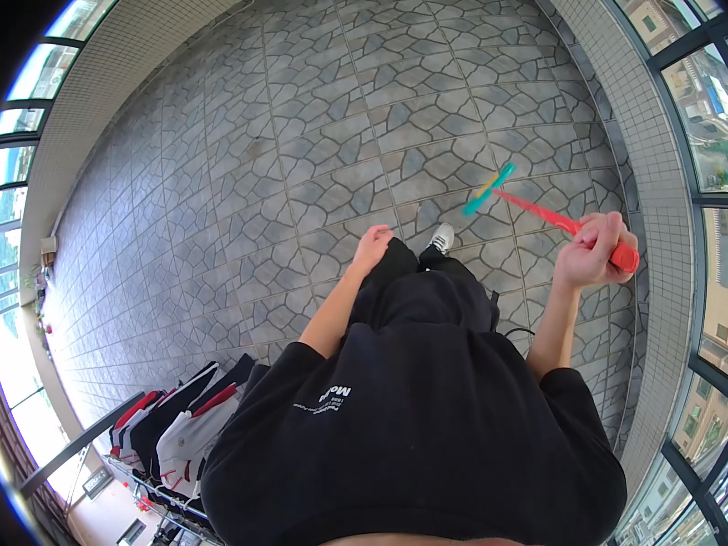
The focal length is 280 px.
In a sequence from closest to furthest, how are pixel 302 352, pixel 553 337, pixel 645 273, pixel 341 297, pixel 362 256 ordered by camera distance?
pixel 553 337
pixel 302 352
pixel 341 297
pixel 362 256
pixel 645 273

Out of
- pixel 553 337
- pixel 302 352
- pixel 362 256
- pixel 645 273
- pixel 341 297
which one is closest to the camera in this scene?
pixel 553 337

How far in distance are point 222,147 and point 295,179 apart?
669mm

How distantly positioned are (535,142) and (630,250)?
1500mm

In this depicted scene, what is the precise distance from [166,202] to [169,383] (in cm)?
179.0

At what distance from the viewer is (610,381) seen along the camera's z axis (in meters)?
1.263

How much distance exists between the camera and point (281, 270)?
1.689 m

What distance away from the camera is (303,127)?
4.927 feet

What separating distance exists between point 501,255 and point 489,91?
38.31 inches

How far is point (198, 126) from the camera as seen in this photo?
1625 millimetres

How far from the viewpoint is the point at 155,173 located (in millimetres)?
1848

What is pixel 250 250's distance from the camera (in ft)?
5.741

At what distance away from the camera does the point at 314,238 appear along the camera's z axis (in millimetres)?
1624

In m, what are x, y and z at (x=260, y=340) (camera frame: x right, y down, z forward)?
(-0.730, 0.454, 1.818)

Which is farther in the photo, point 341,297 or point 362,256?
point 362,256

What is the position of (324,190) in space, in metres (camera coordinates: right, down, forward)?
(-0.235, -0.476, 1.555)

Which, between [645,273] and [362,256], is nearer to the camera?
[362,256]

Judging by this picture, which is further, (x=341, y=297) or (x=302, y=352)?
(x=341, y=297)

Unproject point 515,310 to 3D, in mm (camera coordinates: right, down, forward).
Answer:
(857, 205, 1417)

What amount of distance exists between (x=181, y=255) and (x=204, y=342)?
2.357 ft

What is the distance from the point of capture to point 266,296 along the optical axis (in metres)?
1.754

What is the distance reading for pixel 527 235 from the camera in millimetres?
1360

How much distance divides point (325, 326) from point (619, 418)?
237.8cm
